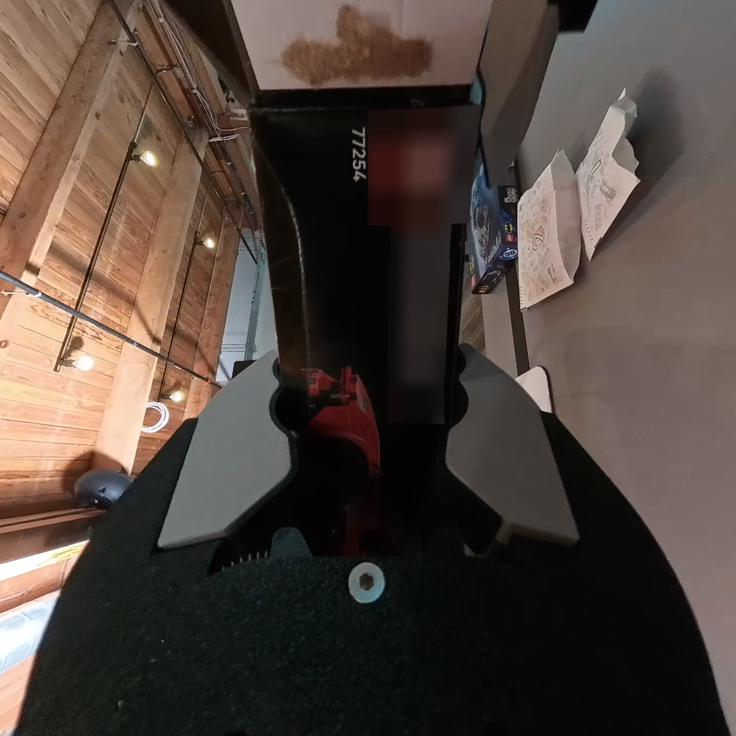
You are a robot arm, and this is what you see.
Need depth of the spot at pixel (695, 109) from the camera. Report lengths in m. Round it.
=> 0.27 metres
Give me the range from the camera to the spot at pixel (615, 406). Report lengths in m. Round it.
=> 0.35 metres
Would the spot at pixel (580, 350) be farther from the viewpoint than the spot at pixel (51, 7)?
=> no
Where along the depth axis is the spot at pixel (580, 10), counting from the camera (m)? Round it.
=> 0.12 metres
What's the as-the-crow-flies distance from the spot at pixel (580, 10) to the spot at pixel (580, 350) (m)? Round it.
=> 0.38 metres
